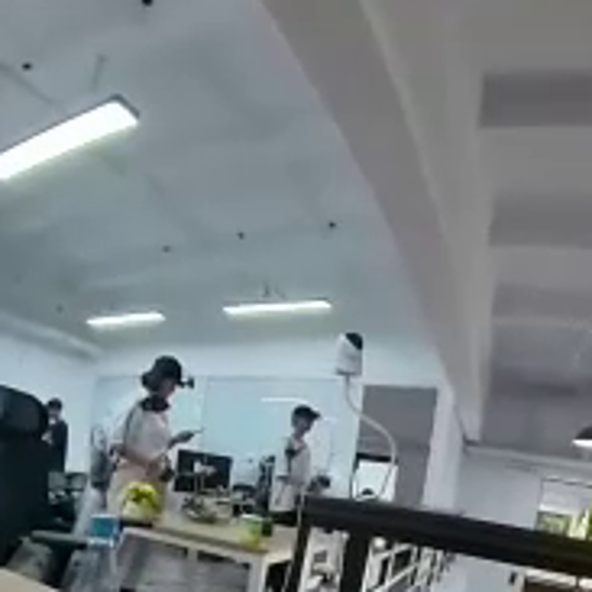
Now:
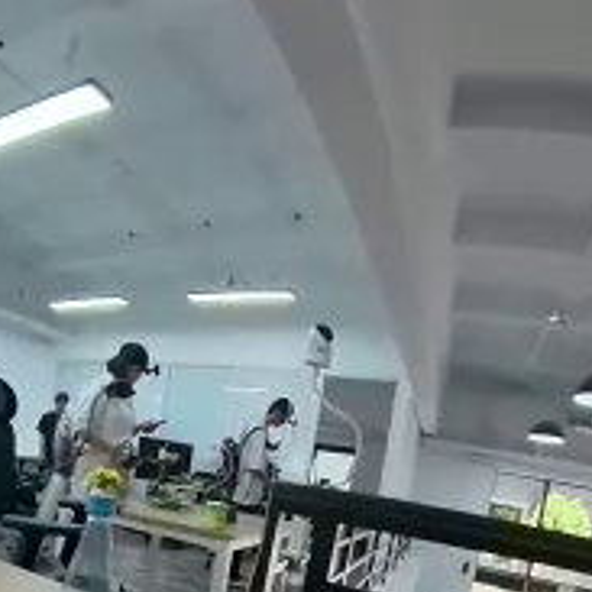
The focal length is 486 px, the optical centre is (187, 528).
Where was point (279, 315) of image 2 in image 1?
[315, 324]
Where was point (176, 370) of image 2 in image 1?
[213, 382]
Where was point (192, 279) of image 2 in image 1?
[228, 291]
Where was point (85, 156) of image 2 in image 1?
[117, 174]
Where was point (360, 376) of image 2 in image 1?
[401, 384]
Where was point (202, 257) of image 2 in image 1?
[237, 268]
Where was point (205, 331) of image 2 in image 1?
[242, 343]
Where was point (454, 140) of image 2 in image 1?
[486, 140]
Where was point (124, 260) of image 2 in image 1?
[161, 274]
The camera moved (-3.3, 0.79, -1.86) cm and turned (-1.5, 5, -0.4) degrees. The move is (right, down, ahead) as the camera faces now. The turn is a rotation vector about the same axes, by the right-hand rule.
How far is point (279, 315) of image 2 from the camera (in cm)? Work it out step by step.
Match in image 1: (315, 324)
Lens distortion: too large to triangulate
Estimated depth ≈ 560.0 cm
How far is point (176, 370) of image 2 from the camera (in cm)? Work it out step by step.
Match in image 1: (213, 382)
Lens distortion: small
Corrected for the turn = (213, 382) rotated by (1.5, -5, 0.4) degrees = (172, 368)
Disparity in x = 172 − 176 = -4 px, too small to triangulate
Estimated depth ≈ 592.7 cm
